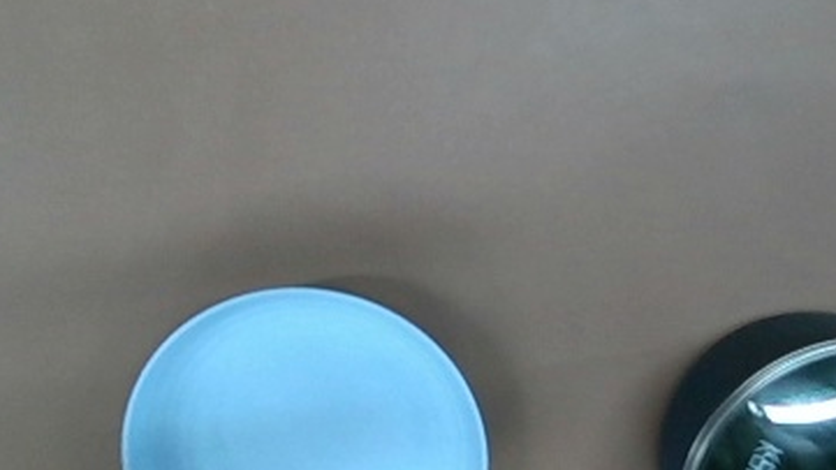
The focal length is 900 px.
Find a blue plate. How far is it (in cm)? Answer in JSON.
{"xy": [304, 441], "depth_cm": 50.9}
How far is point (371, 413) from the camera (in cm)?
50.3
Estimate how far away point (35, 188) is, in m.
0.482
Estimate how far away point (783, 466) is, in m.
0.425
